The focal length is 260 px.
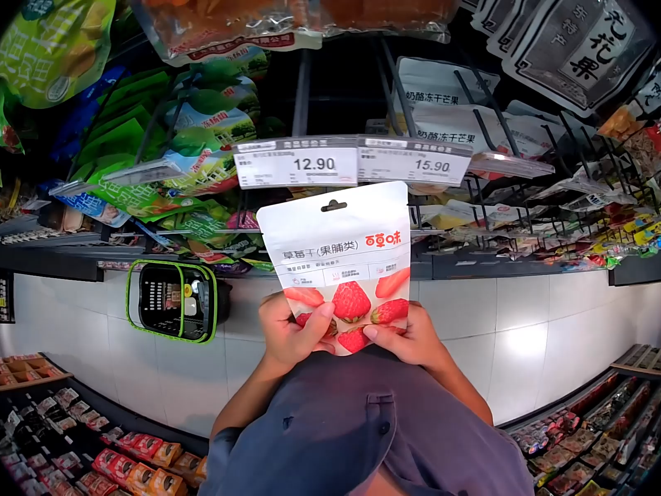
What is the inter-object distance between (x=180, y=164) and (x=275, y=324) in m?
0.241

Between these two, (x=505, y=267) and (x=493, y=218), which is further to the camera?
(x=505, y=267)

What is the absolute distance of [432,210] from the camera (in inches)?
22.48

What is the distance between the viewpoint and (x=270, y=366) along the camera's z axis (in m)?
0.296

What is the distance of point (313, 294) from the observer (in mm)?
259

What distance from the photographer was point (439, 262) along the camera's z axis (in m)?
1.294

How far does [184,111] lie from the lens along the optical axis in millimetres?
291

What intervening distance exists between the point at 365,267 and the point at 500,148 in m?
0.333

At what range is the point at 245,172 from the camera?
20.1cm

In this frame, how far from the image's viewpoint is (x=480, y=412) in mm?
306

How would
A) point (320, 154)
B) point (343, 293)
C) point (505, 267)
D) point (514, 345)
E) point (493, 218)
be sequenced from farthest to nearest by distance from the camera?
point (514, 345) > point (505, 267) > point (493, 218) > point (343, 293) > point (320, 154)

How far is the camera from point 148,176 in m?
0.287

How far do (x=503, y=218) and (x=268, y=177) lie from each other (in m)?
0.683

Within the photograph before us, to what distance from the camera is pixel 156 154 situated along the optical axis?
242 millimetres

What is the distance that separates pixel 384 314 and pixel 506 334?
1.703 metres

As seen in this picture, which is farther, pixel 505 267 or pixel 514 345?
pixel 514 345

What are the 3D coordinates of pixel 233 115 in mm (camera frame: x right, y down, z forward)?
(-142, -196, 318)

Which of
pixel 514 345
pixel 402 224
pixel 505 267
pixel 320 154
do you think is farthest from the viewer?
pixel 514 345

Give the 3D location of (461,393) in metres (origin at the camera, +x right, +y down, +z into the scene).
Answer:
(0.203, 0.225, 0.308)

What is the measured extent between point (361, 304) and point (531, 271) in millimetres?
1576

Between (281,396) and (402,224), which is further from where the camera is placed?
(281,396)

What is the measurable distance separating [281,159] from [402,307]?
0.206m

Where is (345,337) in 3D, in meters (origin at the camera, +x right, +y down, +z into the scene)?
(0.018, 0.105, 0.286)
